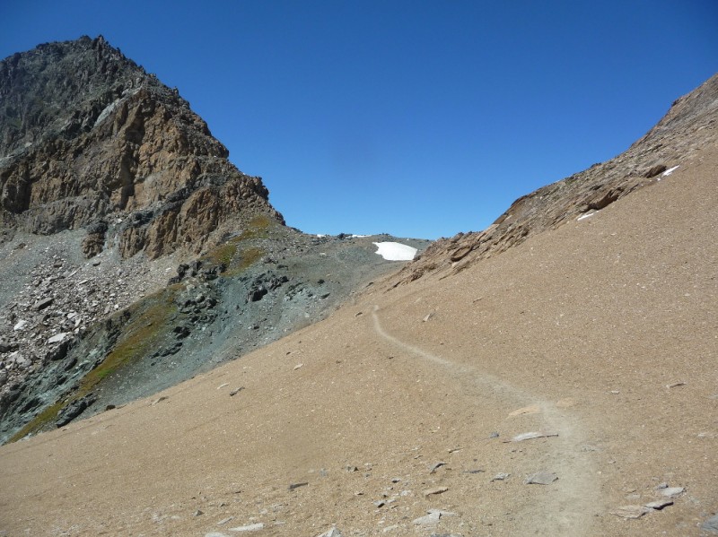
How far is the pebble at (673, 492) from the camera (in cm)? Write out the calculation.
Edges: (658, 489), (685, 491)
Actual size ≈ 39.7 cm
Size in the image = √((685 - 658)² + (491 - 489)²) = 27 px
Focal length ≈ 530 px
Depth = focal length · actual size / size in the image = 530 · 39.7 / 27 = 779.3 cm
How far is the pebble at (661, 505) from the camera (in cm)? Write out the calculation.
Edges: (645, 507), (673, 500)
Actual size ≈ 40.9 cm
Size in the image = √((673 - 645)² + (507 - 500)²) = 29 px
Depth = focal length · actual size / size in the image = 530 · 40.9 / 29 = 747.5 cm
